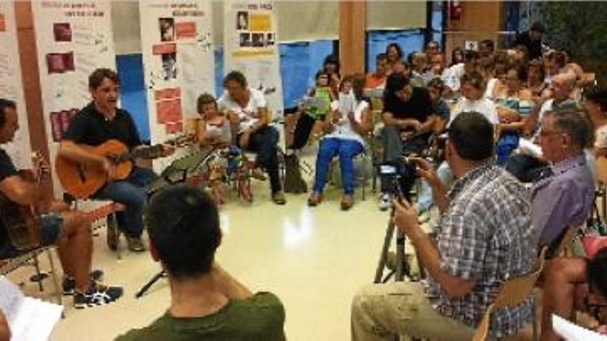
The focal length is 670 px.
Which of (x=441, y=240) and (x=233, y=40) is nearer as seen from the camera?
(x=441, y=240)

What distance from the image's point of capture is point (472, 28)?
10.4 meters

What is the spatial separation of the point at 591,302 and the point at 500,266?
327 millimetres

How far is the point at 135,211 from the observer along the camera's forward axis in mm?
4539

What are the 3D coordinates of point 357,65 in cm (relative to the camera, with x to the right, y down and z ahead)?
(67, -131, 834)

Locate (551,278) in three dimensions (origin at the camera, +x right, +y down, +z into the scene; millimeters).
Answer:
(1067, 466, 2881)

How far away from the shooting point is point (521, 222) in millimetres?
2277

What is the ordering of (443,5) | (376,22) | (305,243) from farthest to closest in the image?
(443,5) → (376,22) → (305,243)

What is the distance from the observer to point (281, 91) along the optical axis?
264 inches

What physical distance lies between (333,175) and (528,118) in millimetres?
1810

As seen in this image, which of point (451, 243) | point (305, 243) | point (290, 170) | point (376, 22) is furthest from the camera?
point (376, 22)

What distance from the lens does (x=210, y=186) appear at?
18.7 ft

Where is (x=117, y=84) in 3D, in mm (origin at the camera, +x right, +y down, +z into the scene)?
(-1236, -573, 4453)

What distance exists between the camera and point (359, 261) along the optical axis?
14.7 feet

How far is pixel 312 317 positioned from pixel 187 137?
2.41 m

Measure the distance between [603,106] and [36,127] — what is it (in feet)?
12.9

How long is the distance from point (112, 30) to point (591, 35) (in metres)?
6.62

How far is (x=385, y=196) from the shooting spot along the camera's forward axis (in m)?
5.68

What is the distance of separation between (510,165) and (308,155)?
3.01m

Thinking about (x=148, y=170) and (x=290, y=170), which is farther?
(x=290, y=170)

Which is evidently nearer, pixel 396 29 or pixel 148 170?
pixel 148 170

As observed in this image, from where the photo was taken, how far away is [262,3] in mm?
6383

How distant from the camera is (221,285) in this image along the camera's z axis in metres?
1.68
